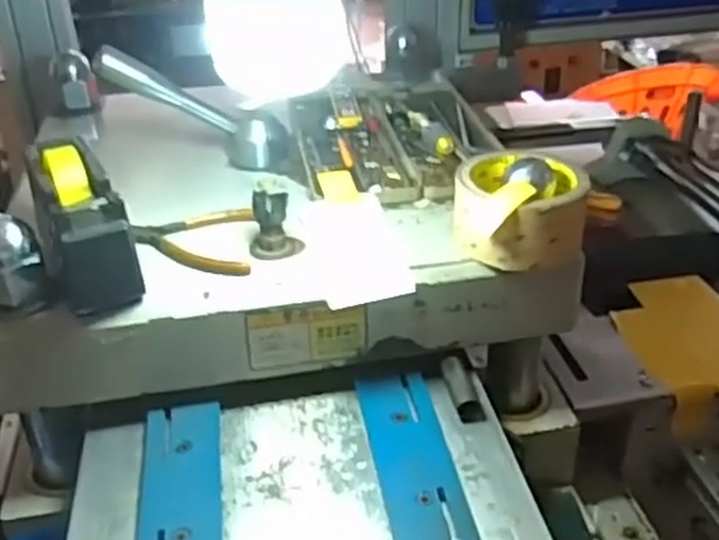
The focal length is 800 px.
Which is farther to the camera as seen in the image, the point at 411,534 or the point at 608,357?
the point at 608,357

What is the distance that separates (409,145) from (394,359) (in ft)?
0.730

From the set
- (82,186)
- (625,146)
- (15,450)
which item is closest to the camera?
(82,186)

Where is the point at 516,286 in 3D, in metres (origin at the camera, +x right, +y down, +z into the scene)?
(0.115, 0.012, 0.584)

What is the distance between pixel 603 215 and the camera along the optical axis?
0.947 metres

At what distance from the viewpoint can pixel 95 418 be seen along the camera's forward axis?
600 millimetres

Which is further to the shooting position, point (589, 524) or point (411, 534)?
point (589, 524)

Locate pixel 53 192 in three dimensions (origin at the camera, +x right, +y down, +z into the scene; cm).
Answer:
(-20.3, -5.1, 53.1)

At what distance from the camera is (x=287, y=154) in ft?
2.402

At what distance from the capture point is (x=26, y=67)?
0.928m

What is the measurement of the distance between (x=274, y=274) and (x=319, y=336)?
54mm

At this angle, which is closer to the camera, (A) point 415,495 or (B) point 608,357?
(A) point 415,495

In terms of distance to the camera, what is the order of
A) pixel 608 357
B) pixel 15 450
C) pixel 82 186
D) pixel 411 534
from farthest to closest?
1. pixel 608 357
2. pixel 15 450
3. pixel 82 186
4. pixel 411 534

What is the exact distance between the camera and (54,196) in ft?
1.739

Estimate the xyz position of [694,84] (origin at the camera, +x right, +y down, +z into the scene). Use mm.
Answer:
(959, -531, 2281)

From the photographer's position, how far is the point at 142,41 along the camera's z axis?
3.092 feet

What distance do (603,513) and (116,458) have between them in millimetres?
411

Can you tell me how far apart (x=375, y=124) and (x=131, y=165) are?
0.309 metres

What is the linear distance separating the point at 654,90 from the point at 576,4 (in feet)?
4.584

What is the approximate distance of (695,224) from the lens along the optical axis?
977mm

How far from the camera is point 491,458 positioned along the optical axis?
543 mm

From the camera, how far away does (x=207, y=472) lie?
0.528 m

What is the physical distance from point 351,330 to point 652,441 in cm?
32.2
